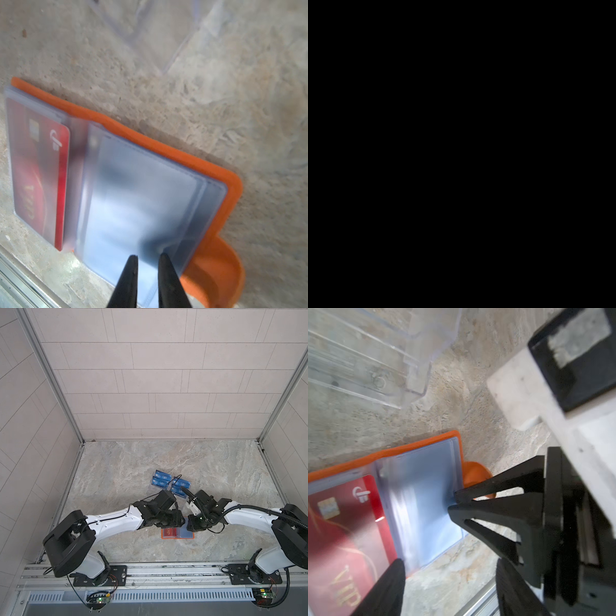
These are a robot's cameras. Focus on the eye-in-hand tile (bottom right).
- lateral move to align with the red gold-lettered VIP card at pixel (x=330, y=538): 3.0 inches left.
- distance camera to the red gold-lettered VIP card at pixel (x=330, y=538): 4.7 inches.
